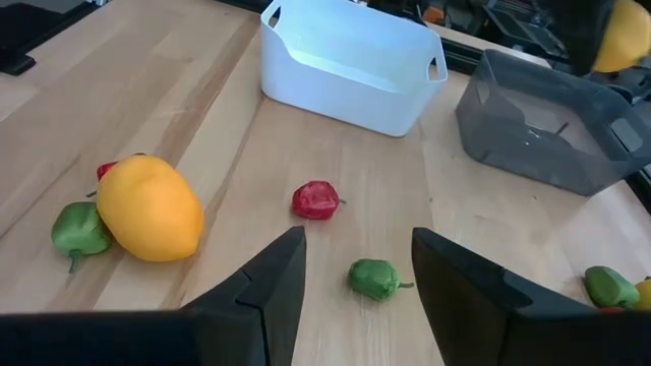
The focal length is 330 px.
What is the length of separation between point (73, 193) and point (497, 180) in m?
0.406

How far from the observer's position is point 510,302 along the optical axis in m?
0.062

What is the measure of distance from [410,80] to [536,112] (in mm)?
202

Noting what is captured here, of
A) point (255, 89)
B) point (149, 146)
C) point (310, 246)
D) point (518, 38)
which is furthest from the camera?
point (518, 38)

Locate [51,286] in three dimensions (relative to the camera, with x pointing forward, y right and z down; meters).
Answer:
(0.197, -0.166, 0.060)

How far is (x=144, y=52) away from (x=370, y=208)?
304 mm

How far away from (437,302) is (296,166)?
23.8cm

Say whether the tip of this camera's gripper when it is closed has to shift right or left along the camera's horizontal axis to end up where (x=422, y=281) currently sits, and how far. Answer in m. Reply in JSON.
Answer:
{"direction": "right", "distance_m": 0.017}

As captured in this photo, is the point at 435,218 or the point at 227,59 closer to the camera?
the point at 435,218

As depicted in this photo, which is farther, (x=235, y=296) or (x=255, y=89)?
(x=255, y=89)

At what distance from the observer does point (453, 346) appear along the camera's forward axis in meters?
0.079

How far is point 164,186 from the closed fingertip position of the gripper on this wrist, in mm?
143

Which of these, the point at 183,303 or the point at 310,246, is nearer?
the point at 183,303

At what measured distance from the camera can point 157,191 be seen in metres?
0.195

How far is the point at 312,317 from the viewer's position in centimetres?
22.5

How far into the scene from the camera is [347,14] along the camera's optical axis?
40.9cm

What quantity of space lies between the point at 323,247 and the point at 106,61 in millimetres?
299

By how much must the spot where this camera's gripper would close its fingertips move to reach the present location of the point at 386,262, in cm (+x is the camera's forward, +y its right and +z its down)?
(13.2, 3.2, 3.8)

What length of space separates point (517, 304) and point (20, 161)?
0.325 metres

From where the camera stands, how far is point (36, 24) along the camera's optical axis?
34.8 centimetres

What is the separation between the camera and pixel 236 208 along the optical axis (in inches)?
10.46

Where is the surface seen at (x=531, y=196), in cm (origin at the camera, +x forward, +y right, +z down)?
(37.4, 23.3, 1.2)

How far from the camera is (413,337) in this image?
233 millimetres

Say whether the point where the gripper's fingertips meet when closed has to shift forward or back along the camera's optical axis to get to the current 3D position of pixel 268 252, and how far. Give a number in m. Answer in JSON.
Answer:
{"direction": "back", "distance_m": 0.025}

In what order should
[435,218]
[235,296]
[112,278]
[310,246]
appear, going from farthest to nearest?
[435,218]
[310,246]
[112,278]
[235,296]

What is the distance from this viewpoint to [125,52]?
1.176 ft

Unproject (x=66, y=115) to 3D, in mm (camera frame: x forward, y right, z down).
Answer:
(283, -225, -61)
